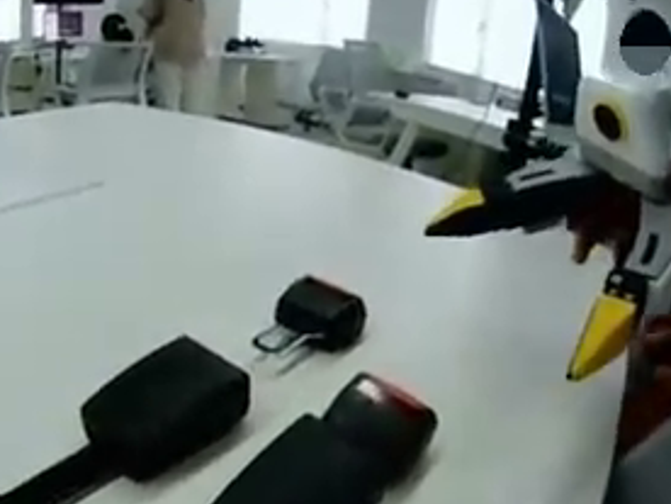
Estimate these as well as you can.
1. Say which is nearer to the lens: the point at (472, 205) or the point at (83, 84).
point at (472, 205)
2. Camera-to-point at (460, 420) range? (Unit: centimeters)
28.0
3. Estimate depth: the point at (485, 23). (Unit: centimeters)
373.7
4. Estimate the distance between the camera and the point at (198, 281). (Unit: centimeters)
36.6
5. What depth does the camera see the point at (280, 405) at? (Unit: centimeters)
26.3
